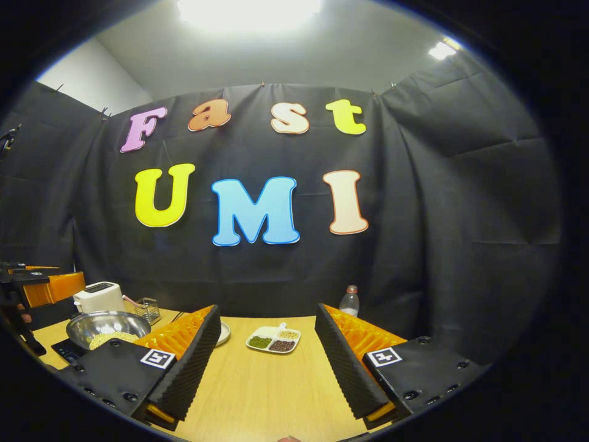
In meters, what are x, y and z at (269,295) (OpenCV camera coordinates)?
(-0.096, 0.352, 0.763)

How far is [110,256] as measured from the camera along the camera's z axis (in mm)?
639

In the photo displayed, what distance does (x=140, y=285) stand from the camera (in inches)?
26.82

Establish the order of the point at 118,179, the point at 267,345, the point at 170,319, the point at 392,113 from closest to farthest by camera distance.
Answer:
the point at 267,345
the point at 170,319
the point at 118,179
the point at 392,113

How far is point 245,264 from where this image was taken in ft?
2.517

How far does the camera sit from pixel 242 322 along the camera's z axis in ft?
2.200

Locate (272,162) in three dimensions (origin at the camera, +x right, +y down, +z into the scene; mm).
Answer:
(-92, -289, 818)

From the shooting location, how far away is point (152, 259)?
71.1cm

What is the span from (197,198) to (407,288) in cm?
101.7

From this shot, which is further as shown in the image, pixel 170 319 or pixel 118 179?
pixel 118 179

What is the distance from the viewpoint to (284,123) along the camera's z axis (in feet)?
2.802

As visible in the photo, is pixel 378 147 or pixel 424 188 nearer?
pixel 424 188

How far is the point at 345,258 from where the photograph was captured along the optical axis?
0.803 metres

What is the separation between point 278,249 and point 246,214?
208 mm

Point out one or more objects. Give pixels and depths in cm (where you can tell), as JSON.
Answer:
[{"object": "divided dish", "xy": [273, 339], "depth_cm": 53.0}, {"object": "pot", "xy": [107, 326]}]

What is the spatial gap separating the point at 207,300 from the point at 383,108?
146.1 centimetres

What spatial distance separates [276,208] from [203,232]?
327 millimetres

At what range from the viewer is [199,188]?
0.771 meters
